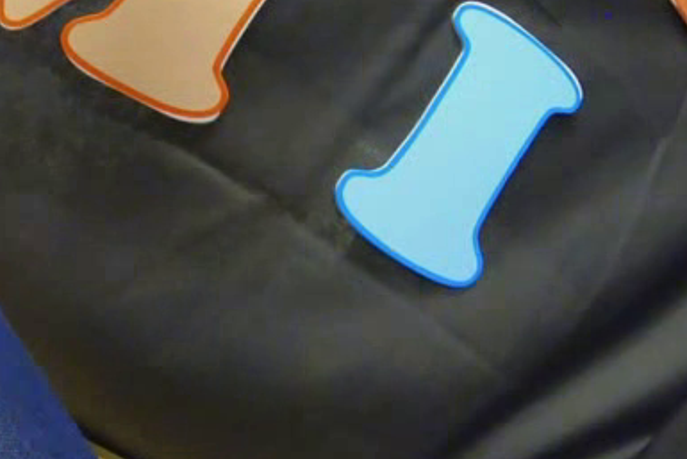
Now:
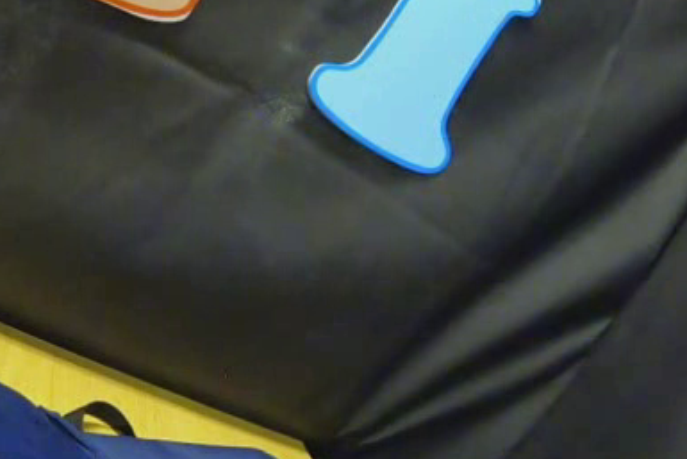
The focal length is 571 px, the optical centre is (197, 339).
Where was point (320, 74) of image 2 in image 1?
[347, 180]
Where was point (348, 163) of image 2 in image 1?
[375, 275]
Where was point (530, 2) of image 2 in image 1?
[572, 97]
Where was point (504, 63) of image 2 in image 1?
[542, 165]
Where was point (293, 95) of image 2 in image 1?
[319, 202]
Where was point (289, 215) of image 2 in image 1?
[312, 323]
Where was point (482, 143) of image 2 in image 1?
[517, 254]
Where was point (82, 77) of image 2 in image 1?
[114, 176]
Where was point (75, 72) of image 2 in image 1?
[107, 170]
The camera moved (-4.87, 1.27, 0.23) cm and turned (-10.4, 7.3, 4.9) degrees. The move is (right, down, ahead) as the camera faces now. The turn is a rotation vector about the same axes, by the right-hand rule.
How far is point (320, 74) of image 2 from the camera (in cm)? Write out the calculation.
Match in image 1: (347, 180)
Lens distortion: too large to triangulate
Estimated depth ≈ 42.5 cm
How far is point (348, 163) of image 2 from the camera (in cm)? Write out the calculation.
Match in image 1: (375, 275)
Lens distortion: too large to triangulate
Estimated depth ≈ 47.2 cm
